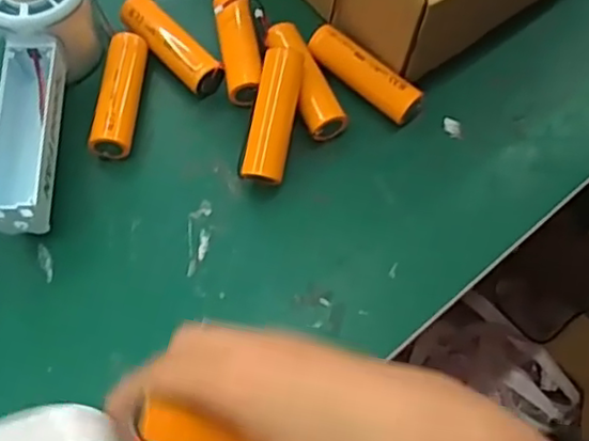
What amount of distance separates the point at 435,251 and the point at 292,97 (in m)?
0.112

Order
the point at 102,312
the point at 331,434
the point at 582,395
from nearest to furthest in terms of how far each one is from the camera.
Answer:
the point at 331,434 < the point at 102,312 < the point at 582,395

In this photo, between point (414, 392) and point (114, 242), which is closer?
point (414, 392)

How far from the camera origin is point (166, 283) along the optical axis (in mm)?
341

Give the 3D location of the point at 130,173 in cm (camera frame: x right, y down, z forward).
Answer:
(-9.0, -2.6, 36.8)

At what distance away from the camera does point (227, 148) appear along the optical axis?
1.235 ft

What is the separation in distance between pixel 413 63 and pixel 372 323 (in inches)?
5.71

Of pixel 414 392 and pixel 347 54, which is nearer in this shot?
pixel 414 392

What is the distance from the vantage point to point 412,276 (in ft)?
1.150

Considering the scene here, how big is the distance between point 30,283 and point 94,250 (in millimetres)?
35

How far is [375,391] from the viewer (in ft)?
0.668

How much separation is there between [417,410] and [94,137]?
0.234 m

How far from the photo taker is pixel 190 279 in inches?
13.50

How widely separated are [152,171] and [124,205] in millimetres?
25

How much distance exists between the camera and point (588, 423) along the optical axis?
79.4 centimetres

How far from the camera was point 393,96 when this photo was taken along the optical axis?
0.375 meters

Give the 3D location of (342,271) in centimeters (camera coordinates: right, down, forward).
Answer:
(2.5, 2.6, 35.0)

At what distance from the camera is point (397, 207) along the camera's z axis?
0.369 metres

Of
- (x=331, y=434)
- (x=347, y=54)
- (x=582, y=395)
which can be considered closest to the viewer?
(x=331, y=434)

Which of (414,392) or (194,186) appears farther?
(194,186)

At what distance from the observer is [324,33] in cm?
38.7

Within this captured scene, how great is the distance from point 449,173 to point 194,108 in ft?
0.493

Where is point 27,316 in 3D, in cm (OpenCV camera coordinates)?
(-13.1, 4.7, 33.1)
